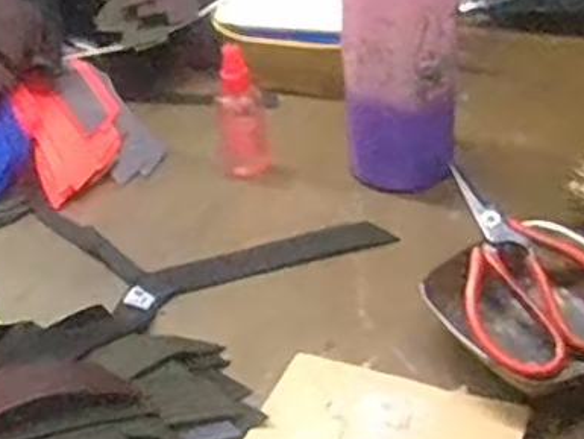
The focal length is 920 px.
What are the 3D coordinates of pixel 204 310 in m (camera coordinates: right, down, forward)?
(-0.066, 0.068, 0.684)

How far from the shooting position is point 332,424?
0.582 meters

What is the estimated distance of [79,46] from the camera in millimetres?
881

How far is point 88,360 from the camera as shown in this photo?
1.878 ft

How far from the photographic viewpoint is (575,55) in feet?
2.948

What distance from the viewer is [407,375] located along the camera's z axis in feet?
2.039

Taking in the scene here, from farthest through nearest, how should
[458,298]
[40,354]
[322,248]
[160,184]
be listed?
[160,184] → [322,248] → [458,298] → [40,354]

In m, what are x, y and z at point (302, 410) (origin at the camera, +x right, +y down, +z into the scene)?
(0.007, 0.124, 0.593)

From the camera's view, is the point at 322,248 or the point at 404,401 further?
the point at 322,248

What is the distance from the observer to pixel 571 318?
634mm

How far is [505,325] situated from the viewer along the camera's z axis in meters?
0.640

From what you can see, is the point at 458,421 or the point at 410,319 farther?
the point at 410,319

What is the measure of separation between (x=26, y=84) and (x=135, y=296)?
0.250 m

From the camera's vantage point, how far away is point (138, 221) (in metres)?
0.807

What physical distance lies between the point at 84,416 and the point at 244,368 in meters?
0.137

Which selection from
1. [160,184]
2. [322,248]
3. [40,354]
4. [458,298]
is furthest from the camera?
[160,184]

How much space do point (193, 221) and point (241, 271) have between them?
113 mm

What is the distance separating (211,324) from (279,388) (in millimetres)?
89

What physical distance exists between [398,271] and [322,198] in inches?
5.74

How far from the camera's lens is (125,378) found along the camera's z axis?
568 millimetres

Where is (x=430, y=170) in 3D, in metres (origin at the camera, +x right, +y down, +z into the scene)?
(0.111, -0.039, 0.742)

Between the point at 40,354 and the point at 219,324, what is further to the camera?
the point at 219,324

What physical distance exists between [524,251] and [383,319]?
4.33 inches
